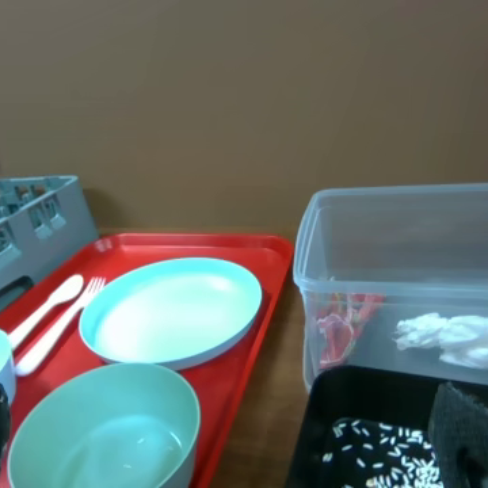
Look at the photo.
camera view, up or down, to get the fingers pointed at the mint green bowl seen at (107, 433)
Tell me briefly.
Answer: The answer is down.
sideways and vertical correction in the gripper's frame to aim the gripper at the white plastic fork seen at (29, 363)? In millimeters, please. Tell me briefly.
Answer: It's 180 mm left and 202 mm down.
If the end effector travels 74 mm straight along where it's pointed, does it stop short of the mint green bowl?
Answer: yep
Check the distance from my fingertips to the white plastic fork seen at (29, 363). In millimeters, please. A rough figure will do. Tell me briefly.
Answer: I'd put it at 371 mm.
